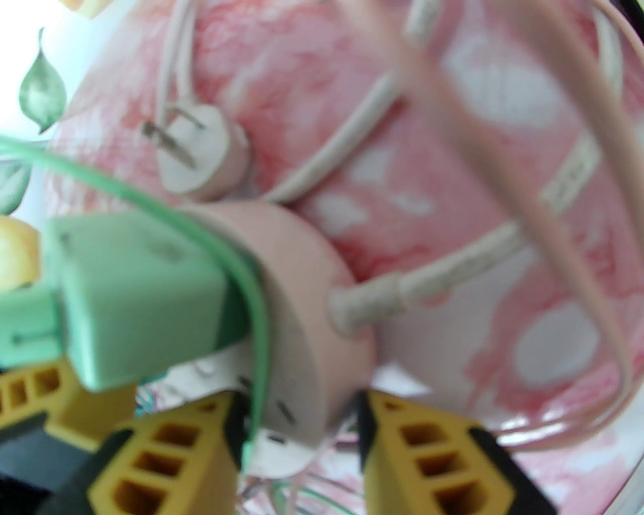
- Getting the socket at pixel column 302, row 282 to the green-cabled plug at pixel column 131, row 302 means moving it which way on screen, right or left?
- left
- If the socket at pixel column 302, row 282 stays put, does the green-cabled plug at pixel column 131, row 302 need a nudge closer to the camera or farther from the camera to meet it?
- farther
